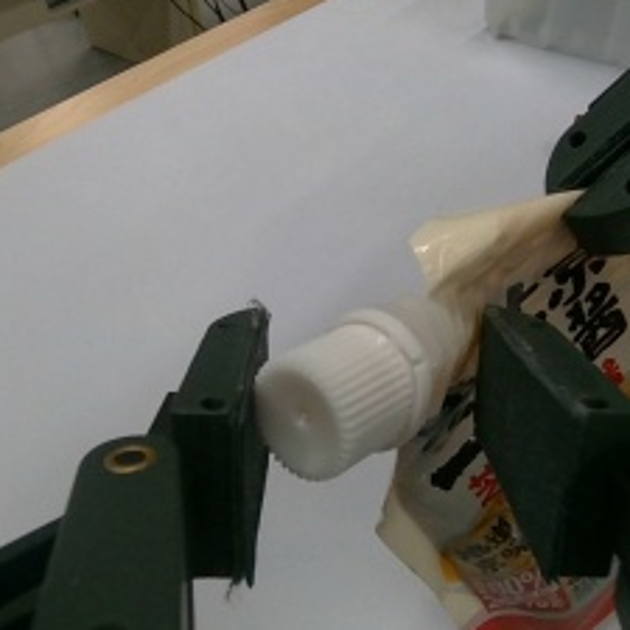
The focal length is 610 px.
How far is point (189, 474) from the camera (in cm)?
7.4
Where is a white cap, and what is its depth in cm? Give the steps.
Position in the image: (348, 393)
Endpoints: (270, 442), (462, 327)
Apparent span = √((462 - 270)² + (442 - 327)²) = 224 px
True span ≈ 3.3 cm
Distance = focal length · true span / apparent span = 610 · 3.3 / 224 = 9.0 cm
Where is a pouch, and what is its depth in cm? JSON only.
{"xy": [443, 505], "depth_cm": 13.1}
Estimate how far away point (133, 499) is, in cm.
6.3
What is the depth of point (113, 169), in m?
0.395
